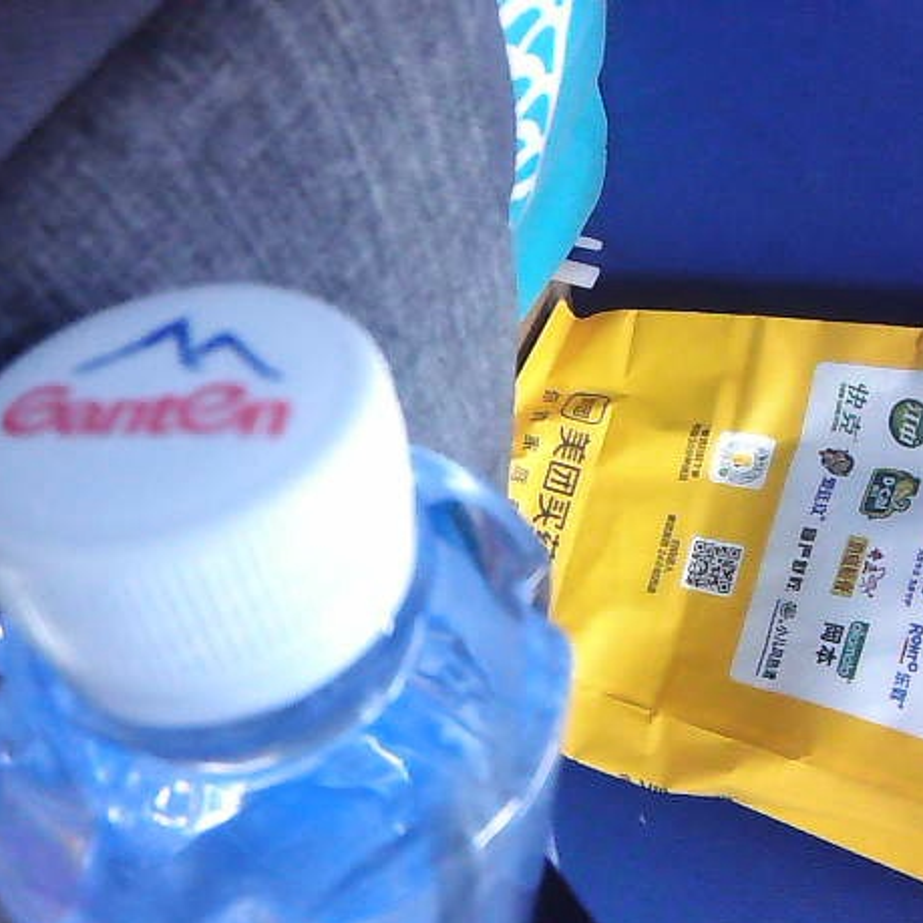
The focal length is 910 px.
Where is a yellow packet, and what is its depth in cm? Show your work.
Pixel: (785, 511)
Endpoints: (768, 812), (799, 320)
Span in the image = sqrt((799 - 768)**2 + (812 - 320)**2) = 493 px
True span ~ 16.8 cm
Distance from the camera = focal length * true span / span in the image = 910 * 16.8 / 493 = 31.0 cm
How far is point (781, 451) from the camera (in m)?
0.315
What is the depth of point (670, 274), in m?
0.346
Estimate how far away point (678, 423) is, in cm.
33.6
